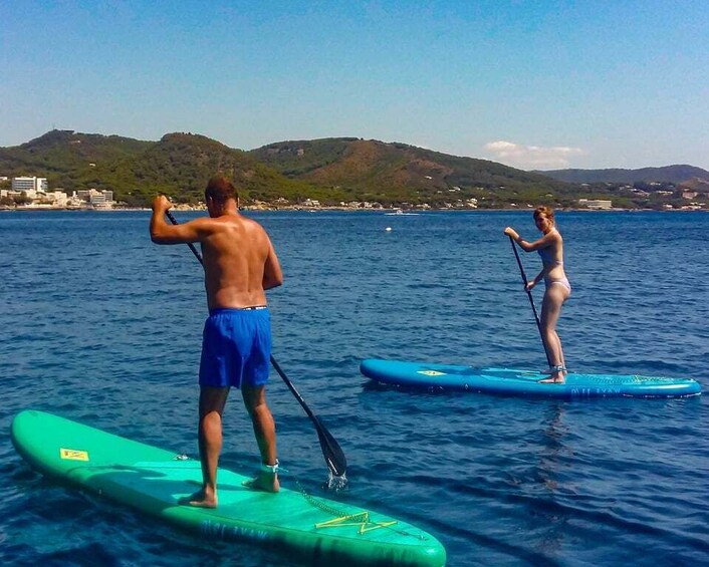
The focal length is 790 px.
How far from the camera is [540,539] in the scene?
716 centimetres

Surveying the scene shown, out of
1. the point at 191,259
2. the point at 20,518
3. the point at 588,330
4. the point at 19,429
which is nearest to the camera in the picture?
the point at 20,518

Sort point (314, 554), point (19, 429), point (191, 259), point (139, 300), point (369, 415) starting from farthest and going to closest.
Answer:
point (191, 259) > point (139, 300) > point (369, 415) > point (19, 429) > point (314, 554)

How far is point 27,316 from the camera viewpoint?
70.4 ft

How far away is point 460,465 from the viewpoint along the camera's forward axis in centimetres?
913

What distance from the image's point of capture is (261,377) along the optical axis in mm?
6801

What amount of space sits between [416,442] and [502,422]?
4.82 feet

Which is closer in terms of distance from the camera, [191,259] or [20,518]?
[20,518]

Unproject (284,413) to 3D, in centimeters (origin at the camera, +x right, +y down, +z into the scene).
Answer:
(-100, 186, 1134)

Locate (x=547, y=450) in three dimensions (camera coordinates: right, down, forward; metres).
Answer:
(2.37, 2.04, 9.71)

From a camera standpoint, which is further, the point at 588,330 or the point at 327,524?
the point at 588,330

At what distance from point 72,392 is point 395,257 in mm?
37865

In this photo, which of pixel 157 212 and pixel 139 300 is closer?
pixel 157 212

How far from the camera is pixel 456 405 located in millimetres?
11680

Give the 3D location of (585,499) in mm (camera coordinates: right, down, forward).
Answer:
(2368, 2208, 8117)

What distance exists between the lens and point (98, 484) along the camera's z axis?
7715mm

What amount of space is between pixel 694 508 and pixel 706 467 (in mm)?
1404

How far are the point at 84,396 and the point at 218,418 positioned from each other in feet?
21.0

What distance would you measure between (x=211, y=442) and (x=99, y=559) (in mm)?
1390

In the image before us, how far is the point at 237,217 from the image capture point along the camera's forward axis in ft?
22.4

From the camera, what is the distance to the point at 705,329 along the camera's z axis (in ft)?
63.3

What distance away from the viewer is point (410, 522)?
7531 millimetres

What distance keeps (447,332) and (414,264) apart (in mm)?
24904
